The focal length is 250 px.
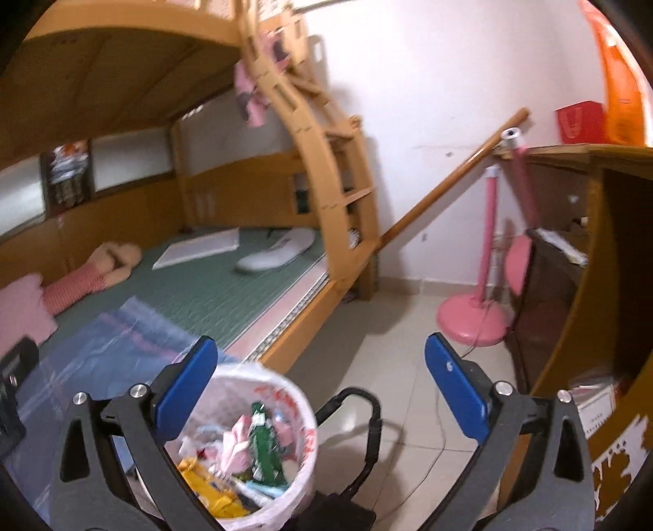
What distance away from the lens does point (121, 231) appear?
51.82 inches

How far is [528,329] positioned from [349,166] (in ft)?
3.282

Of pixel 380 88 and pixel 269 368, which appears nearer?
pixel 269 368

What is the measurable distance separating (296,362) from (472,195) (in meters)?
1.102

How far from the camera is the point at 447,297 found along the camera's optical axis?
126.7cm

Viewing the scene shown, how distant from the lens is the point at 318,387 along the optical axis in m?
0.825

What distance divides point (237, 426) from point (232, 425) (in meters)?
0.087

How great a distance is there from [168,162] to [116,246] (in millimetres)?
908

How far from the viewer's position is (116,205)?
4.124ft

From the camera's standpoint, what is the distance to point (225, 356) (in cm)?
50.5

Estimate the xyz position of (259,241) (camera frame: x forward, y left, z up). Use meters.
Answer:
(1.302, 0.340, 0.125)

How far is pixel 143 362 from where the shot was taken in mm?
470

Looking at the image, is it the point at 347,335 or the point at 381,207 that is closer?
the point at 347,335

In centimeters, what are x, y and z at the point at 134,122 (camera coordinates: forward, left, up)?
(118.8, 134.5, 101.0)

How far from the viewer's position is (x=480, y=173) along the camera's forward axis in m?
0.965

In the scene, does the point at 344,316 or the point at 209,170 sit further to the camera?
the point at 209,170

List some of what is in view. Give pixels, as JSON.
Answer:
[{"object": "wooden desk", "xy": [591, 244]}]

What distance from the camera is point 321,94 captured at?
0.986m
